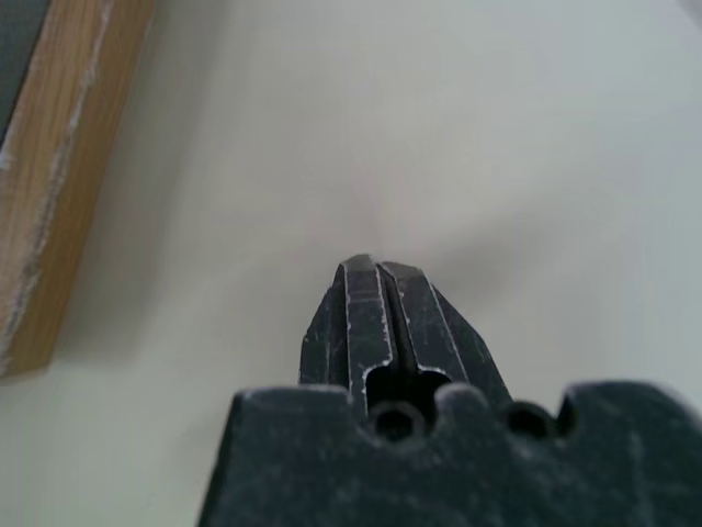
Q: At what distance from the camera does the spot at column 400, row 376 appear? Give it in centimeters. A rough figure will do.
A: Somewhere near 7 cm.
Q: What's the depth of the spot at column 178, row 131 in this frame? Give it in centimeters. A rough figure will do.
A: Roughly 11 cm from the viewpoint.
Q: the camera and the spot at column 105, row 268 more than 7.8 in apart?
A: Nope.
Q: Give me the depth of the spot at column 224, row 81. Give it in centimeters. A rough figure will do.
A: Somewhere near 11 cm.
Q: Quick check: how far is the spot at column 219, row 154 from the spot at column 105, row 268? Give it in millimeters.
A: Looks like 39 mm.
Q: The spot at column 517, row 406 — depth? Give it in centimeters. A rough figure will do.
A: Estimated at 6 cm.
